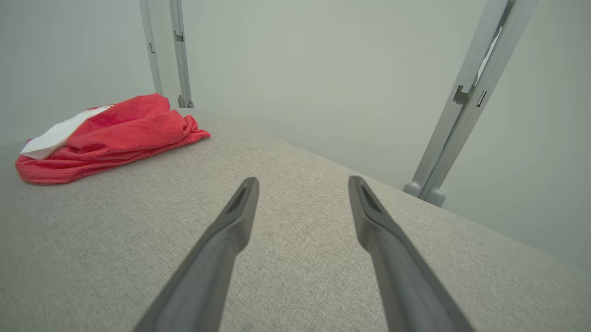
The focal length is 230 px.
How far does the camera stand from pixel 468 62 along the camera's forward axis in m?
0.422

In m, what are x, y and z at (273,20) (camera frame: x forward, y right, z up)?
(0.596, -0.057, 0.382)

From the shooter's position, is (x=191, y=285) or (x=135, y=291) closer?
(x=191, y=285)

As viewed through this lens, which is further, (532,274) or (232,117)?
(232,117)

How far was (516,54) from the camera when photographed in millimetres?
383

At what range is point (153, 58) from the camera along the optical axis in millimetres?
737

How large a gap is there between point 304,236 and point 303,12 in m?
0.553

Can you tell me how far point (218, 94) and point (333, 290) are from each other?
779 millimetres

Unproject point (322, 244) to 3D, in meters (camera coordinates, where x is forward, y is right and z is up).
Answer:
(0.209, 0.026, -0.074)

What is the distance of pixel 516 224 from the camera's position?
47.5cm

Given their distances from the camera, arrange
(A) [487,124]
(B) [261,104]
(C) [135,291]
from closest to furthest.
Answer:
1. (C) [135,291]
2. (A) [487,124]
3. (B) [261,104]

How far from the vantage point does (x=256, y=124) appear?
0.762 metres

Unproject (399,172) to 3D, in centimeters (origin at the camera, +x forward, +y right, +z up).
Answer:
(57.1, 26.2, -1.9)

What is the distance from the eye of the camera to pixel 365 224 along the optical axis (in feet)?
0.272

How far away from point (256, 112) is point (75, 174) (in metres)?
0.544

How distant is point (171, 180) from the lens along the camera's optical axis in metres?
0.264

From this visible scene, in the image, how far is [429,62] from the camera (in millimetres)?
455

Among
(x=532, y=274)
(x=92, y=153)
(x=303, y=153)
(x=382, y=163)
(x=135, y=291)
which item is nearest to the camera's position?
(x=135, y=291)

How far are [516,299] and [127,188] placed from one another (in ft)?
1.281

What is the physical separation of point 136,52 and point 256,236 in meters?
0.796

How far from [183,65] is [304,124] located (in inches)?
20.71

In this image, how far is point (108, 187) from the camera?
243mm

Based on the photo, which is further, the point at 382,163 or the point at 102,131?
the point at 382,163
